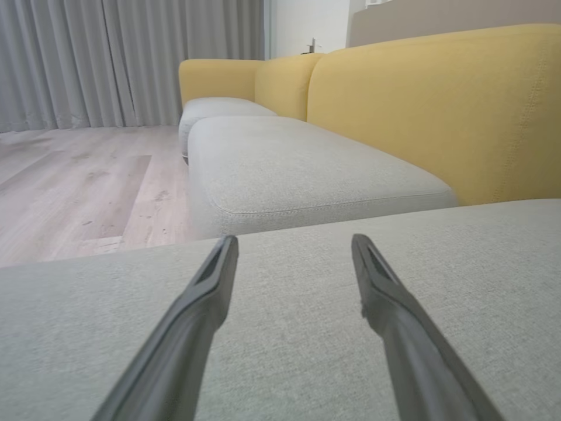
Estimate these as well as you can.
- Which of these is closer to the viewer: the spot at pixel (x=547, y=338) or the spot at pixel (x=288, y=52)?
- the spot at pixel (x=547, y=338)
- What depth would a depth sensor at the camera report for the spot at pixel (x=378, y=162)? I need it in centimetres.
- 68.2 cm
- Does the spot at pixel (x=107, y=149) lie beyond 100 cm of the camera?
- yes
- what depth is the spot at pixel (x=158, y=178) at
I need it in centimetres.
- 162.8 cm
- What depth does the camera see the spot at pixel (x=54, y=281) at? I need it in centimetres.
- 25.1 cm
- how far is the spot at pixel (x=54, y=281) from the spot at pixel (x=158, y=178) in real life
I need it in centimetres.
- 147.9 cm
